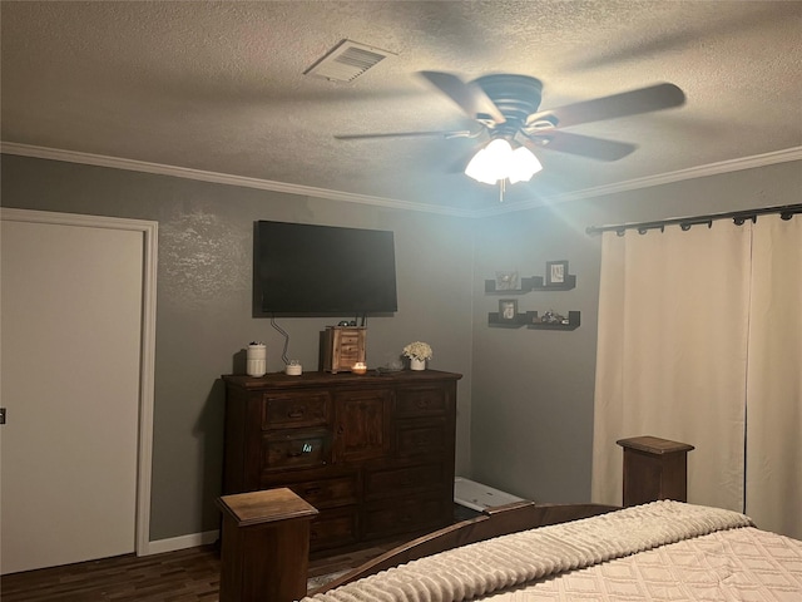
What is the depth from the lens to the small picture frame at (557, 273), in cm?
439.5
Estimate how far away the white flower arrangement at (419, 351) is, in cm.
453.9
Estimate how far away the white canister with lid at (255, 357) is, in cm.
391.8
